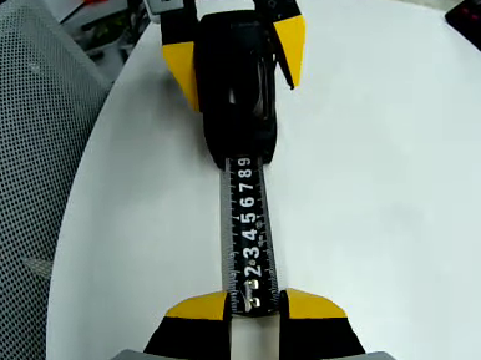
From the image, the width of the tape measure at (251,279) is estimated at 2.5 centimetres.
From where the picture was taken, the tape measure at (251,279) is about 11.7 centimetres away.
